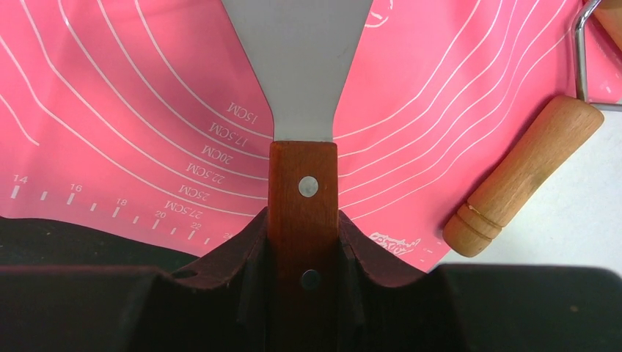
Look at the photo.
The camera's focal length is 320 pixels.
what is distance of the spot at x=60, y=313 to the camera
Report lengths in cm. 3.0cm.
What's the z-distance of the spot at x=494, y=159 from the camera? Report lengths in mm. 206mm.
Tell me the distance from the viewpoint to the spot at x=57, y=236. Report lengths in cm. 15.1cm.
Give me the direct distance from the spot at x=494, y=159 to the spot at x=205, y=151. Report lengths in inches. 7.1in.
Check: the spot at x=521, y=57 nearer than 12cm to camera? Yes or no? No.
